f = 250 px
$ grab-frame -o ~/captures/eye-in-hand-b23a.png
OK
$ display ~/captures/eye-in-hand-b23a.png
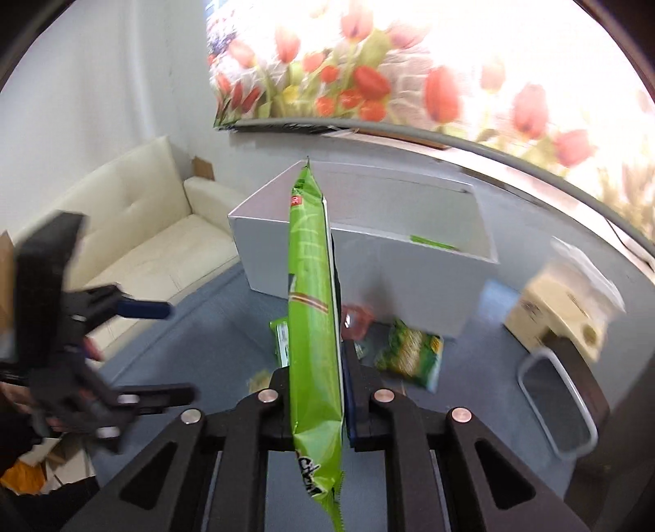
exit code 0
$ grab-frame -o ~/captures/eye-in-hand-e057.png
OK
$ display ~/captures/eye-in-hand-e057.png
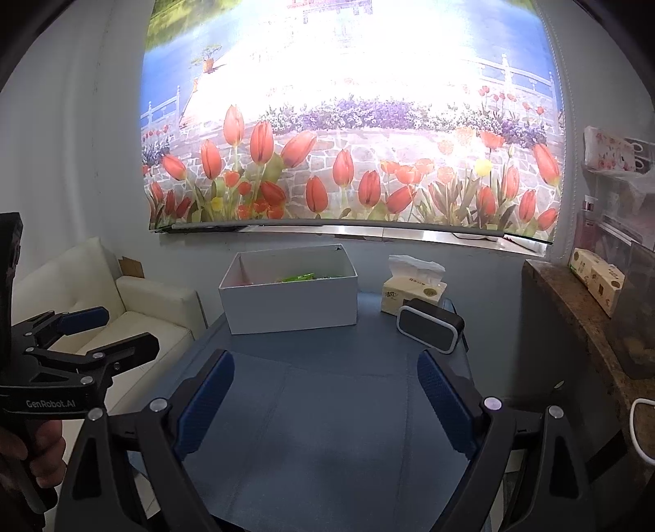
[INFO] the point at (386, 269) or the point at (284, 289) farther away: The point at (386, 269)
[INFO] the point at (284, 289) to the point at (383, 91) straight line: 0.541 m
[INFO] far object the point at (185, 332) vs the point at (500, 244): The point at (185, 332)
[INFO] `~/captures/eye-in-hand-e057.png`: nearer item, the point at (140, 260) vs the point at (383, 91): The point at (383, 91)
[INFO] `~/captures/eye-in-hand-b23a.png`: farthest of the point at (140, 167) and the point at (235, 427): The point at (140, 167)
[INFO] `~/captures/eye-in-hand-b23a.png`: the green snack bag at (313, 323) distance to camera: 0.079 m
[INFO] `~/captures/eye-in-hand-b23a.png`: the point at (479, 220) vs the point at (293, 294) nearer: The point at (293, 294)
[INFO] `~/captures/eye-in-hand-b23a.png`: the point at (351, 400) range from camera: 0.076 m
